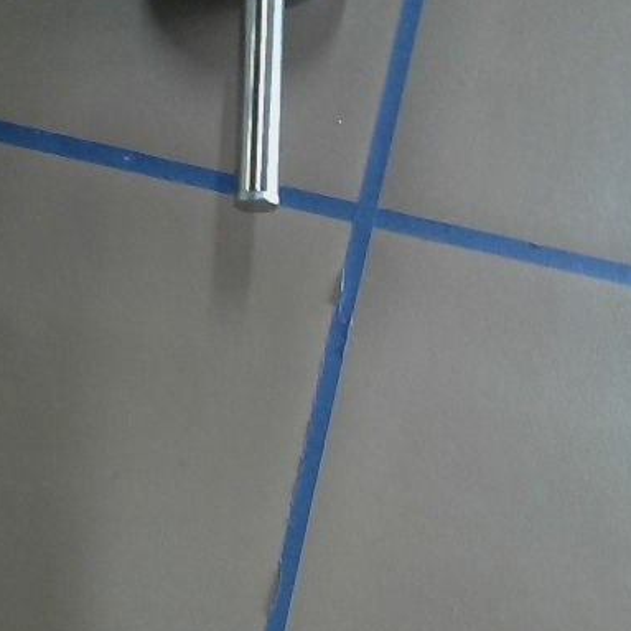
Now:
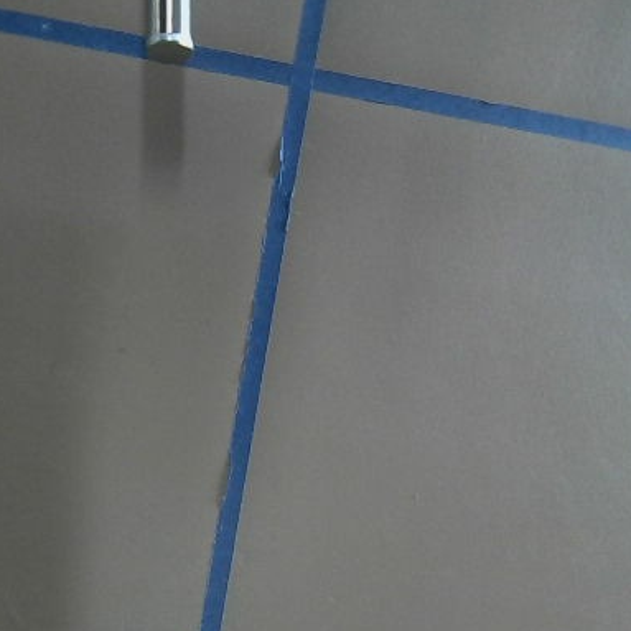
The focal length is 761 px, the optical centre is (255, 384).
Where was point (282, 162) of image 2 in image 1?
[342, 292]
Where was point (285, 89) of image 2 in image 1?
[349, 226]
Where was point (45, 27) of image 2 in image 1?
[127, 158]
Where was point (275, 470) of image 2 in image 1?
[323, 582]
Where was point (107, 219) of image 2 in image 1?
[176, 340]
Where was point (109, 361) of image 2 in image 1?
[170, 474]
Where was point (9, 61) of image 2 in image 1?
[91, 189]
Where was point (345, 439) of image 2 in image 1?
[389, 554]
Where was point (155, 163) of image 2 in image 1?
[224, 290]
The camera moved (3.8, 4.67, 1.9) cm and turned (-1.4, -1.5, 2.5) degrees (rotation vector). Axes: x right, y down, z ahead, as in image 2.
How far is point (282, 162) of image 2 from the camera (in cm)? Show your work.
In image 1: (342, 292)
Lens distortion: small
Corrected for the turn = (342, 292) rotated by (1.4, 1.5, -2.5) degrees = (358, 269)
Shift in y = 269 - 162 = 107 px
Pixels from centre = 269 - 384 = -115 px
Depth = (focal length * move down - pixels from centre * move ahead) / shift = (761 * 4.67 - (-115) * 1.9) / 107 = (3553.87 - (-218.5)) / 107 = 3772.37 / 107 = 35.3 cm
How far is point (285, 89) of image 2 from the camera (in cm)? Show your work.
In image 1: (349, 226)
Lens distortion: small
Corrected for the turn = (349, 226) rotated by (1.4, 1.5, -2.5) degrees = (362, 201)
Shift in y = 201 - 89 = 112 px
Pixels from centre = 201 - 384 = -183 px
Depth = (focal length * move down - pixels from centre * move ahead) / shift = (761 * 4.67 - (-183) * 1.9) / 112 = (3553.87 - (-347.7)) / 112 = 3901.57 / 112 = 34.8 cm
